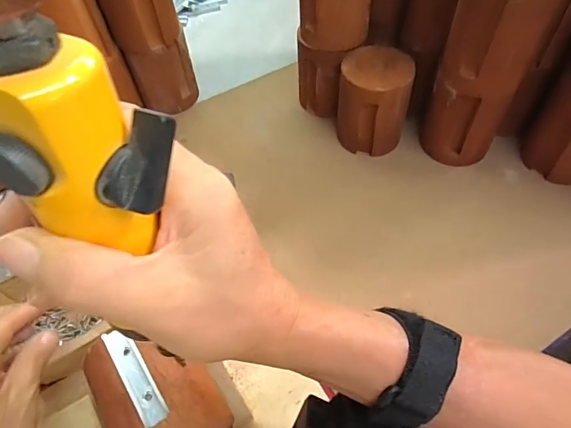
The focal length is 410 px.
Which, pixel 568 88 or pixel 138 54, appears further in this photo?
pixel 138 54

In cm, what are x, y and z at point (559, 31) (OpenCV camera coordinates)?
(25.7, -17.1, 38.4)

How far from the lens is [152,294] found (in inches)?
5.37

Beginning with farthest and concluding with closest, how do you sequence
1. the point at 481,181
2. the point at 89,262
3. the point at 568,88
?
1. the point at 481,181
2. the point at 568,88
3. the point at 89,262

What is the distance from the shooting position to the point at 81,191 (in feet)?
0.384

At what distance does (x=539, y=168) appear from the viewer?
45.6 cm

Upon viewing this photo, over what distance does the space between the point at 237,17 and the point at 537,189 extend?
0.530 m

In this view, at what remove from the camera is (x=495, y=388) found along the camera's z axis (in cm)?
19.9

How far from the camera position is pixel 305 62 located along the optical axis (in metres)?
0.502

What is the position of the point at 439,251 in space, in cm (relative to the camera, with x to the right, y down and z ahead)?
(15.6, 3.8, 41.3)

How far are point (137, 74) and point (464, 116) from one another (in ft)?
1.260

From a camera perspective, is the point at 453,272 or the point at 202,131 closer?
the point at 453,272

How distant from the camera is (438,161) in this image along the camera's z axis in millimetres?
482

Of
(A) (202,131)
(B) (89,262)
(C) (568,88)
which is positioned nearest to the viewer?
(B) (89,262)

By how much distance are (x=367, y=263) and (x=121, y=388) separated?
0.811 feet

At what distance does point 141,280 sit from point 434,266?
33.5cm

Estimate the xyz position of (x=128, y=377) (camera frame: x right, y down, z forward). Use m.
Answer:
(-0.110, 0.115, 0.286)

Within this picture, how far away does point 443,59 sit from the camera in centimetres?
41.5

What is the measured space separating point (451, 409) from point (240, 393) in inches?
7.91

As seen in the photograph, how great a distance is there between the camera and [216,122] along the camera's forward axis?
1.763 feet

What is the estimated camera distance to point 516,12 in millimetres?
329

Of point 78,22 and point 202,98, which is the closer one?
point 78,22

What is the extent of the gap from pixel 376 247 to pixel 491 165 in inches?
6.93
